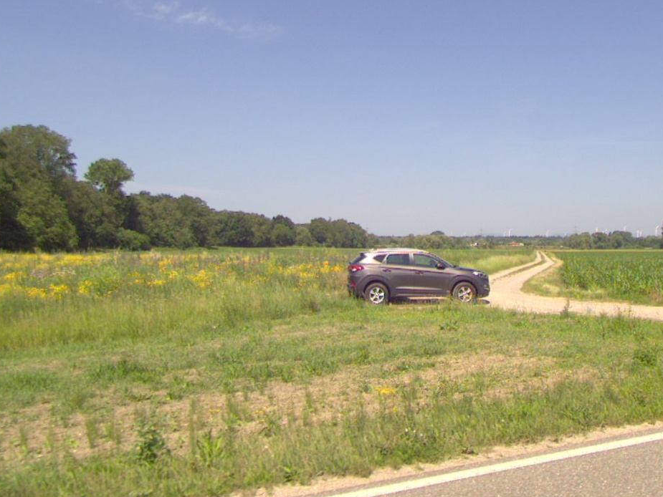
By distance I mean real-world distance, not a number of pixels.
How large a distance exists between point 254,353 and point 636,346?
6319 mm

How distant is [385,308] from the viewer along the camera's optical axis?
729 inches

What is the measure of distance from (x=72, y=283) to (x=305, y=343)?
9296mm

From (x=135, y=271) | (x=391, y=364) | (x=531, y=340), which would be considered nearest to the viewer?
(x=391, y=364)

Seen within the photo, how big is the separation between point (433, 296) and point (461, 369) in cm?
874

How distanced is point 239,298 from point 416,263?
19.9 feet

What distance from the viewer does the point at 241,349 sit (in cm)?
1275

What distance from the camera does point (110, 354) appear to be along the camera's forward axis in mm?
12587

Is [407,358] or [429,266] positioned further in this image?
[429,266]

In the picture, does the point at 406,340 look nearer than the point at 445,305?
Yes

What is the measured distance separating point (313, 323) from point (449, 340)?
13.0 ft

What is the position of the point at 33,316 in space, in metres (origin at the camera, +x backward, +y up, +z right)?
(-15.53, -1.39, -6.27)

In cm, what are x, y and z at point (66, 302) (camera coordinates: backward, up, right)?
(-1657, -116, -597)

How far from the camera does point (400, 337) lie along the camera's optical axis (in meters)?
13.7

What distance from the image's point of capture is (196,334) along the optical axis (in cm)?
1436

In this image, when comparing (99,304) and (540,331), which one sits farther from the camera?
(99,304)

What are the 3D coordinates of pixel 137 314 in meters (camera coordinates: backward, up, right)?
(-16.23, -1.40, -4.31)

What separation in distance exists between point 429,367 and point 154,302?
832cm

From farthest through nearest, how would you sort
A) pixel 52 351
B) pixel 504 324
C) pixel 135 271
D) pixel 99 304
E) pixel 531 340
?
pixel 135 271 → pixel 99 304 → pixel 504 324 → pixel 52 351 → pixel 531 340

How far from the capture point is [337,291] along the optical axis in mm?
22083

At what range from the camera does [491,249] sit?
61.5 m

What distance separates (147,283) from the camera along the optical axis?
19.1m

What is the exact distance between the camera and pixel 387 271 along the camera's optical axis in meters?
21.3
